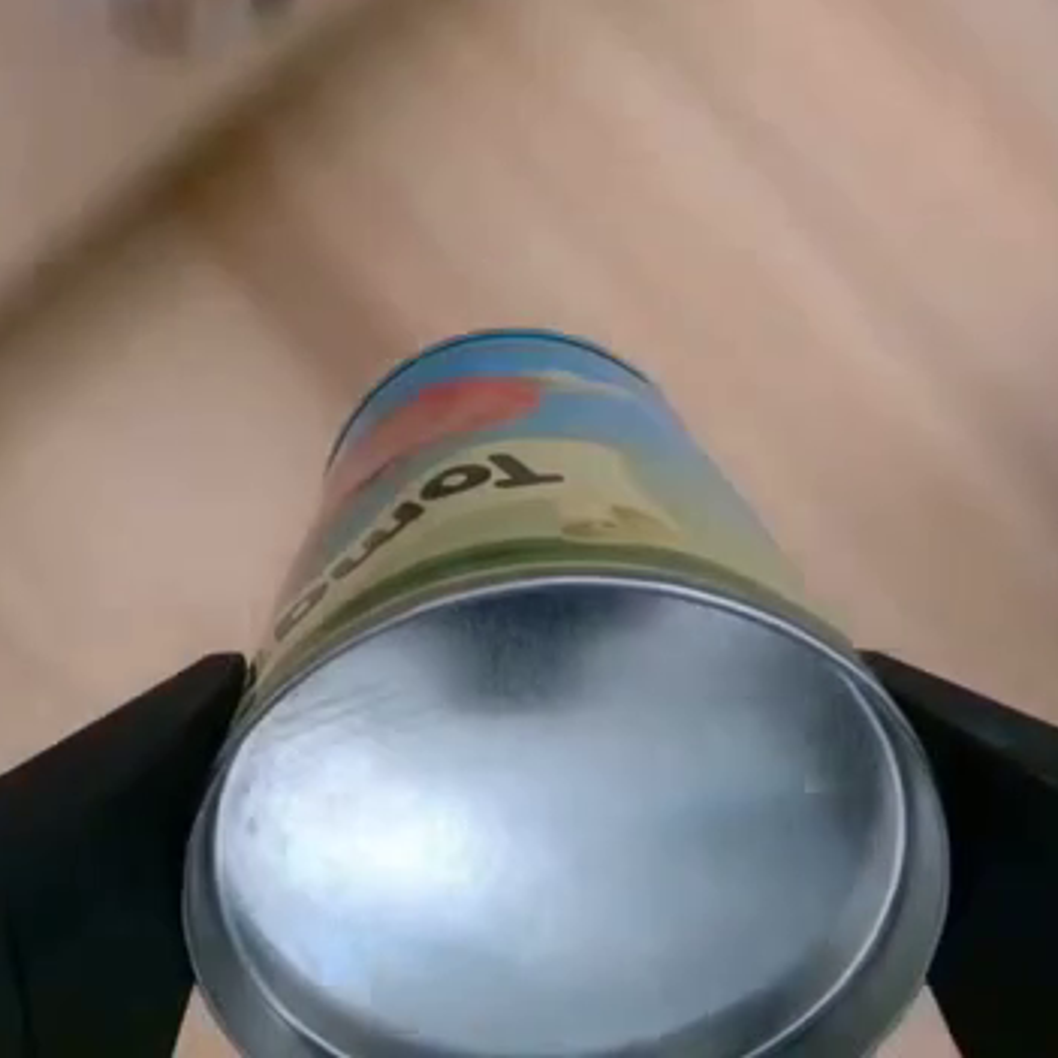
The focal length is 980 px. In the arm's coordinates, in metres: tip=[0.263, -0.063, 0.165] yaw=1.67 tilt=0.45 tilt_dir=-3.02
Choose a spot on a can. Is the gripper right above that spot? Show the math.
Can: pixel (571, 827)
Going straight down, the gripper lands at: (554, 688)
Offset right in the image ≈ -0.001 m
Offset up in the image ≈ -0.010 m
Image right, in the arm's axes = (cos(yaw), sin(yaw)) = (cos(1.67), sin(1.67)) = (-0.099, 0.995)
Image up, in the arm's axes = (-sin(yaw), cos(yaw)) = (-0.995, -0.099)
Move = offset right * image right + offset up * image up = -0.001 * (-0.099, 0.995) + (-0.010) * (-0.995, -0.099) = (0.010, 0.000) m
New position = tip + move = (0.263, -0.063) + (0.010, 0.000) = (0.273, -0.063) m
Length of the move = sqrt(0.010^2 + 0.000^2) = 0.010 m
Lined up (within 0.02 m)? 0.010 < 0.02, so yes
